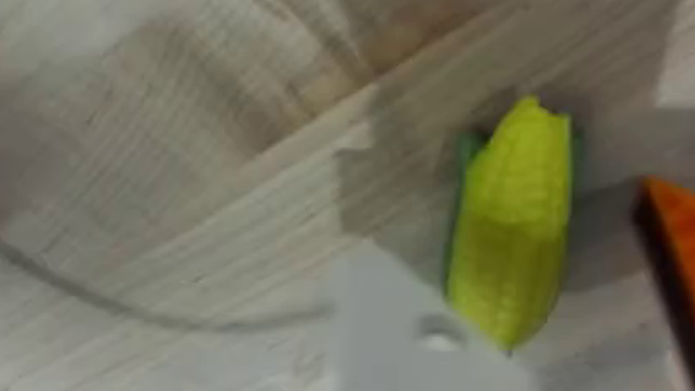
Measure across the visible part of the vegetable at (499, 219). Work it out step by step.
True span ≈ 3.0 cm
Edges: (457, 212), (567, 231)
Span in the image = sqrt((567 - 457)^2 + (231 - 212)^2) = 112 px
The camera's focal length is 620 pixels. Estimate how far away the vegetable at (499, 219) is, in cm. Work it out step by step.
Distance from the camera = focal length * true span / span in the image = 620 * 3.0 / 112 = 16.6 cm
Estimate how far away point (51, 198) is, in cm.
18.8
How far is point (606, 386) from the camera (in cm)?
23.7
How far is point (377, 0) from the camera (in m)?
0.163
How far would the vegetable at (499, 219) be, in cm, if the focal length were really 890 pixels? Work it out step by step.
Distance from the camera = focal length * true span / span in the image = 890 * 3.0 / 112 = 23.8 cm
